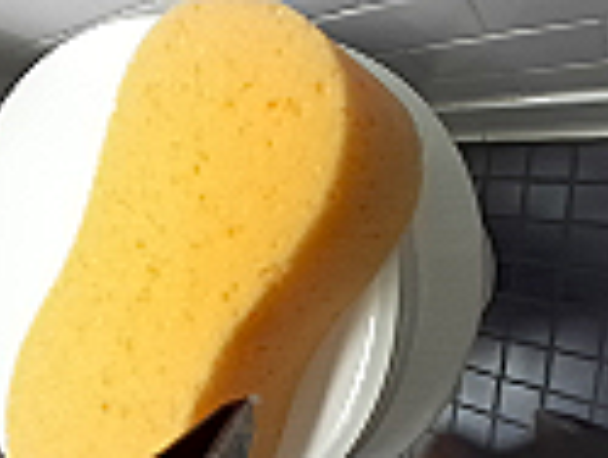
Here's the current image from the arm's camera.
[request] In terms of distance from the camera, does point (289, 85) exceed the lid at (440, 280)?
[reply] nope
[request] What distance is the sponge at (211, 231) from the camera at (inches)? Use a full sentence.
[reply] In camera coordinates, the sponge at (211, 231) has a depth of 6 in.
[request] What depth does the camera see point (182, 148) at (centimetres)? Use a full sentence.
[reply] From the viewpoint of this photo, point (182, 148) is 16 cm away.
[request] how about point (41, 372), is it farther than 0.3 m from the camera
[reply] nope
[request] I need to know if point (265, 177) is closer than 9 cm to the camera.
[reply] nope
